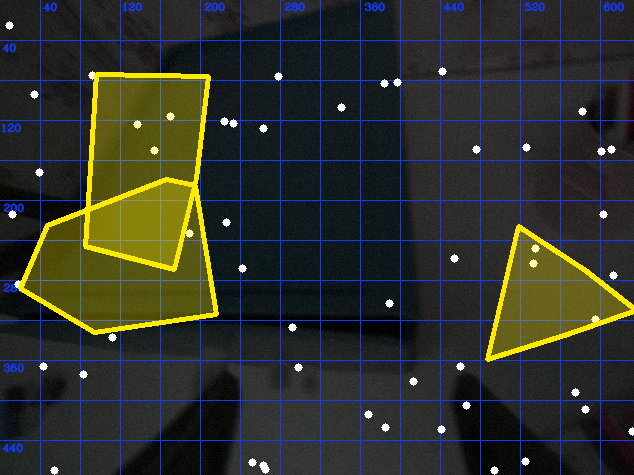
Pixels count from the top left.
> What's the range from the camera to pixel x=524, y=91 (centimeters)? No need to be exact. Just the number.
39
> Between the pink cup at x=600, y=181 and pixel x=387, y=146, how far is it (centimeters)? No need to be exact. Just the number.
24
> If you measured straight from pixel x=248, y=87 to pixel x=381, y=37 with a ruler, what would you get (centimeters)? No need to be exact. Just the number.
9
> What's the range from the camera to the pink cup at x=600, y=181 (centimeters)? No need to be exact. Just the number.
21
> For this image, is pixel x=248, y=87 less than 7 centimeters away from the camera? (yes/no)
no
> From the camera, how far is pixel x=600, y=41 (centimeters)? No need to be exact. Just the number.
39
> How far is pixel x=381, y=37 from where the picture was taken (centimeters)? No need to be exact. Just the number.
16
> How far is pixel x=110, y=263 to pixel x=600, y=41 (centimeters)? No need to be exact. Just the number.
68
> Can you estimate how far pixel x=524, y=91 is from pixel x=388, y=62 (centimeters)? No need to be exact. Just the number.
39
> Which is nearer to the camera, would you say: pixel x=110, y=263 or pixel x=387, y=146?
pixel x=387, y=146
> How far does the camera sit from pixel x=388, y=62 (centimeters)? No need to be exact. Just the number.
15
